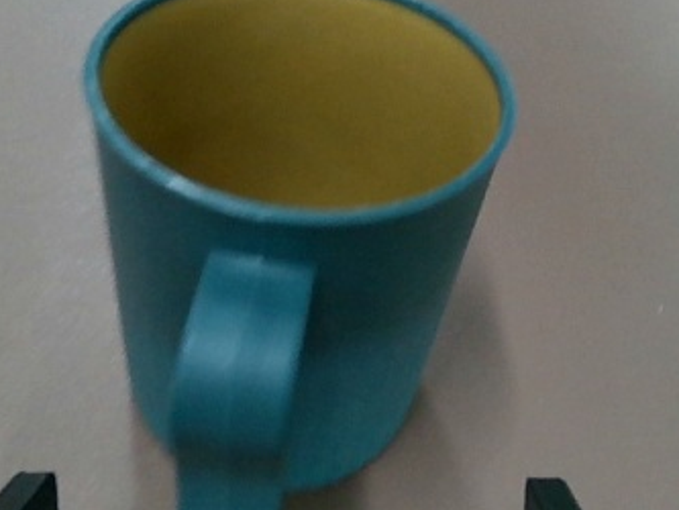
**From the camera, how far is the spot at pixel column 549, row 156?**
In camera coordinates, the spot at pixel column 549, row 156 has a depth of 298 mm.

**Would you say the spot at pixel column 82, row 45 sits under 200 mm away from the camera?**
No.

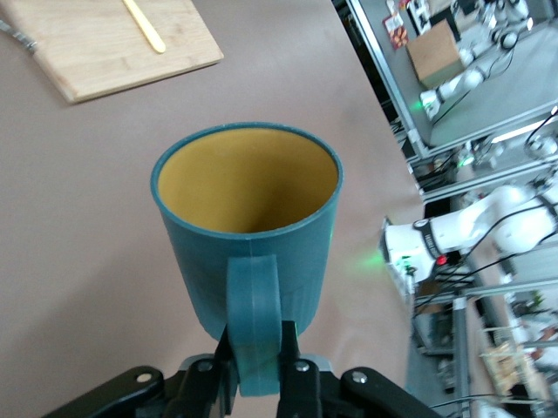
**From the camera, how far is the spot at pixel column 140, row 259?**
In camera coordinates, the spot at pixel column 140, row 259 has a depth of 408 mm.

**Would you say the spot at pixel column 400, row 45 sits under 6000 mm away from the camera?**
Yes.

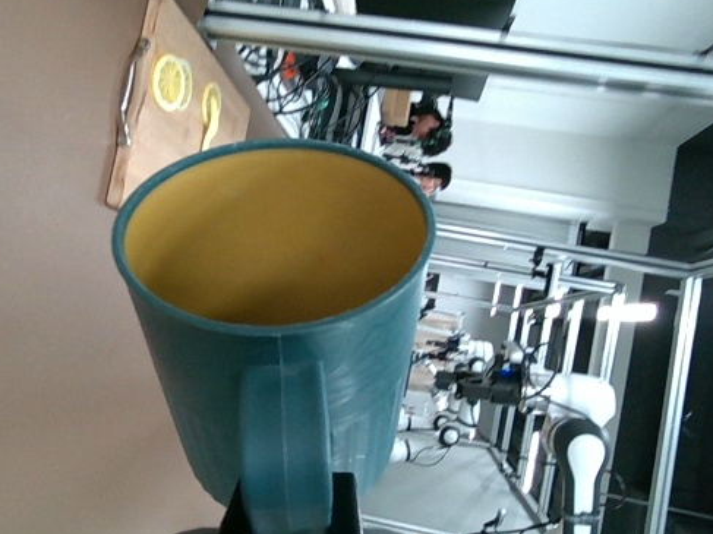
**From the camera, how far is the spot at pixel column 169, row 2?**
In camera coordinates, the spot at pixel column 169, row 2 has a depth of 633 mm.

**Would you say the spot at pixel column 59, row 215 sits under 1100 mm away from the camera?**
Yes.

